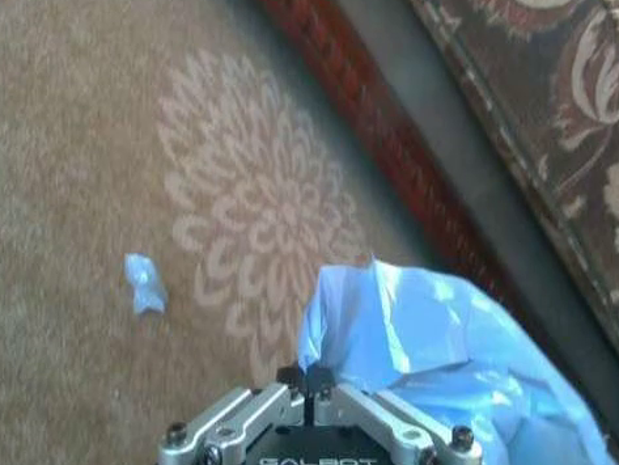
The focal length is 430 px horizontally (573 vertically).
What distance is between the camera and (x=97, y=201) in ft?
1.298

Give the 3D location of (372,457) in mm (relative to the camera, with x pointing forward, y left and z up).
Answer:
(130, -19, -51)

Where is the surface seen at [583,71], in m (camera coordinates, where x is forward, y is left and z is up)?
(0.586, -0.362, 0.160)

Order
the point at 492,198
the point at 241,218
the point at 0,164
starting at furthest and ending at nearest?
the point at 492,198 → the point at 241,218 → the point at 0,164

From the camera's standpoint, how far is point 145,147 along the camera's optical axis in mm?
464

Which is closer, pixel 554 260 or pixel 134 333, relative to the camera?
pixel 134 333

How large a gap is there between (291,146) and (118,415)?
0.445m

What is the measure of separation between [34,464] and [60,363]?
5.8 centimetres

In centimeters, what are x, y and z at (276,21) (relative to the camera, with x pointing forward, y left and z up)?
(64.8, 5.1, 24.1)

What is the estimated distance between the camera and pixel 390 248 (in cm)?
86.9

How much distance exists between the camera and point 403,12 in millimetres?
631

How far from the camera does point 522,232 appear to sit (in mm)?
825

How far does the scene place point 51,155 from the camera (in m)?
0.375

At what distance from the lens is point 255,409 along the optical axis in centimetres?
14.8

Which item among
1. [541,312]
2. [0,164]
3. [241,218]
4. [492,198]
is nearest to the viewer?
[0,164]

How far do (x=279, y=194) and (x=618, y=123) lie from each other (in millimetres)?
483

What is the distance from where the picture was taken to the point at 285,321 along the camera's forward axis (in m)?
0.546

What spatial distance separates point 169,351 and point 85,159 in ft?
0.533

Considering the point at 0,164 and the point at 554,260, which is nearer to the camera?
the point at 0,164

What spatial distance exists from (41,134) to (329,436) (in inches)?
14.30

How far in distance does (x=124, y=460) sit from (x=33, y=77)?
0.278 m

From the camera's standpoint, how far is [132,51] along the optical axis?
19.69 inches

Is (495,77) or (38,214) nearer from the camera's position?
(38,214)
